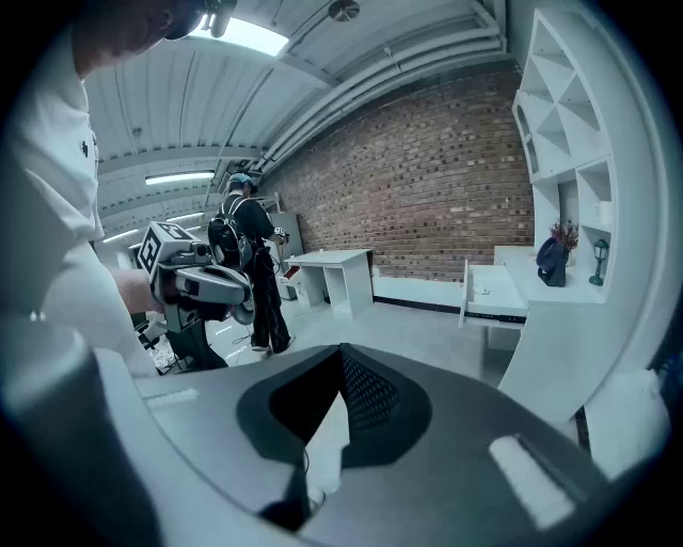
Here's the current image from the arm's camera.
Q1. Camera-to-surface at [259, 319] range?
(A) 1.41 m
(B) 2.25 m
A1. (A)

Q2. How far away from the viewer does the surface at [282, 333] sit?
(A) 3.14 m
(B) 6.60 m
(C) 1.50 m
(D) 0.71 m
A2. (C)

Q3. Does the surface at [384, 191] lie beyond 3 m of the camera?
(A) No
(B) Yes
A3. (A)

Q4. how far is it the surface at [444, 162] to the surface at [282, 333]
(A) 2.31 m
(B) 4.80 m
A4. (A)

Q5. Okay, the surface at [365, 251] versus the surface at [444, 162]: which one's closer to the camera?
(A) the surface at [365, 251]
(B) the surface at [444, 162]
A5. (B)

